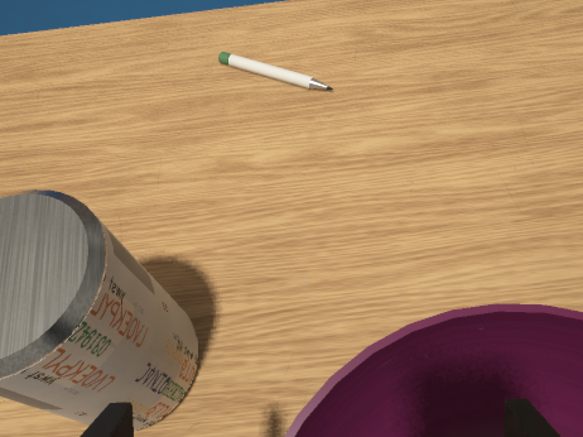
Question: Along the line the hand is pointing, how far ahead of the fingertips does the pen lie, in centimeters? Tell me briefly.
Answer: Approx. 25.5 centimetres.

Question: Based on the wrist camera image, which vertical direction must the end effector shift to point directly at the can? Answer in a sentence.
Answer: Nudge it up.

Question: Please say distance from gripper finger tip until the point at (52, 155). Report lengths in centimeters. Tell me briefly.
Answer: Looks like 29.5 centimetres.

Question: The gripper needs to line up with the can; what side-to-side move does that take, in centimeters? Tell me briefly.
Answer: Roughly 8.2 centimetres left for the can.

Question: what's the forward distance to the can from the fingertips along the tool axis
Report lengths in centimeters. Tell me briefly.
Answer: Roughly 4.2 centimetres.

